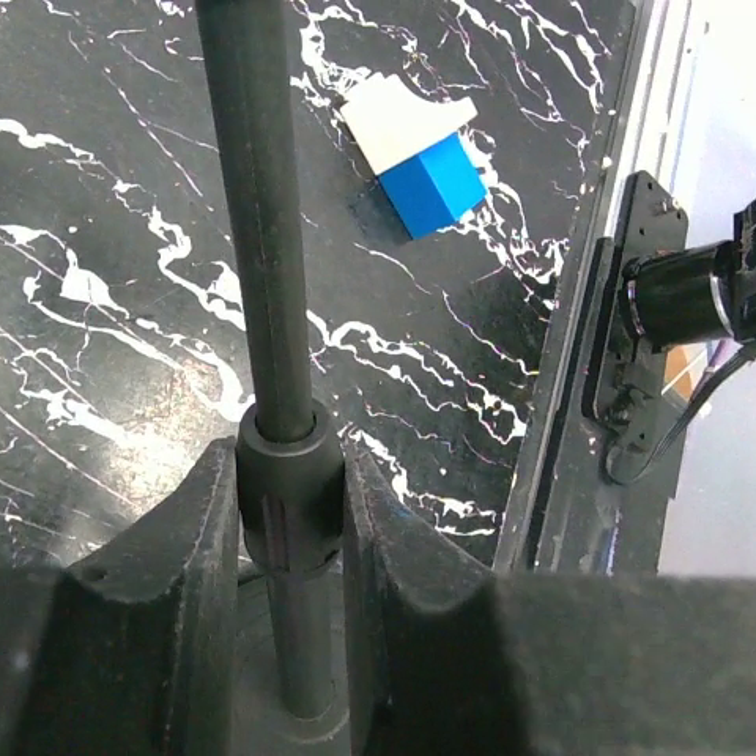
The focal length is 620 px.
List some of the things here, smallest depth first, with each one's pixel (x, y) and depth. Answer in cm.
1. white block: [391, 125], 30.3 cm
2. blue block: [432, 189], 30.4 cm

